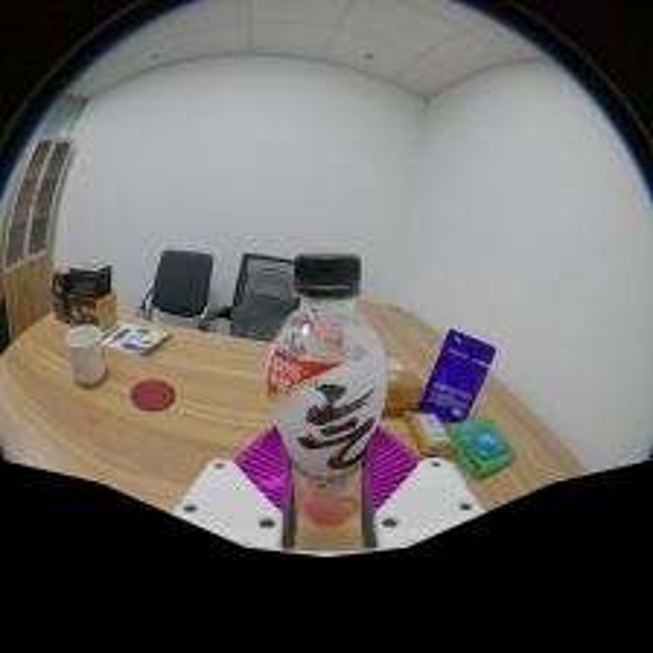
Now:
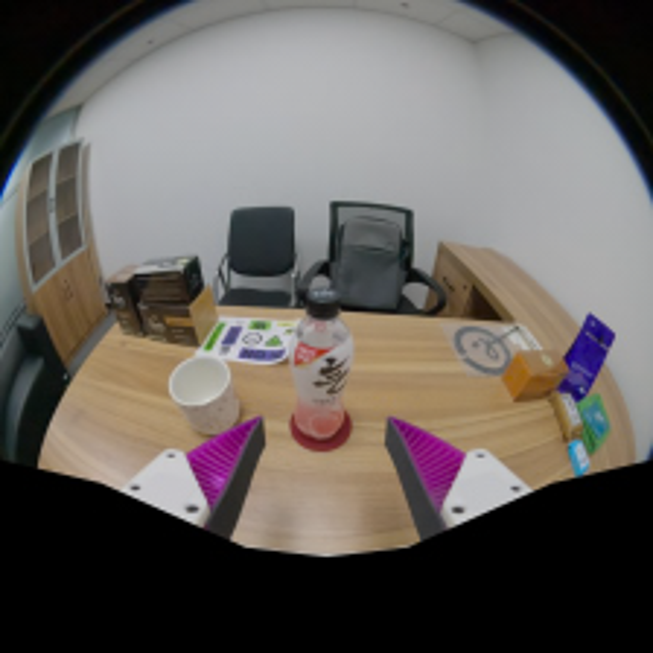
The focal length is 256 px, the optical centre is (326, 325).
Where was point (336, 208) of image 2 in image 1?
[247, 260]
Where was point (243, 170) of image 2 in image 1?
[181, 215]
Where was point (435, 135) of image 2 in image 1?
[356, 198]
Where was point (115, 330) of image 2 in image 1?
[50, 316]
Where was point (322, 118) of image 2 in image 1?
[256, 175]
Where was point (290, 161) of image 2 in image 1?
[220, 213]
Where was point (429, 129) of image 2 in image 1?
[351, 192]
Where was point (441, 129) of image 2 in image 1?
[363, 192]
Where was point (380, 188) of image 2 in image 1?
[295, 246]
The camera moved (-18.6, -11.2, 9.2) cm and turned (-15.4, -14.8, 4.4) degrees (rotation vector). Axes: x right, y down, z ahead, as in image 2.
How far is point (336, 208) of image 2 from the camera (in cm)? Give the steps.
Match in image 1: (247, 260)
Lens distortion: too large to triangulate
Estimated depth ≈ 116.3 cm
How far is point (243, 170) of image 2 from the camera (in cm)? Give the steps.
Match in image 1: (181, 215)
Lens distortion: too large to triangulate
Estimated depth ≈ 129.5 cm
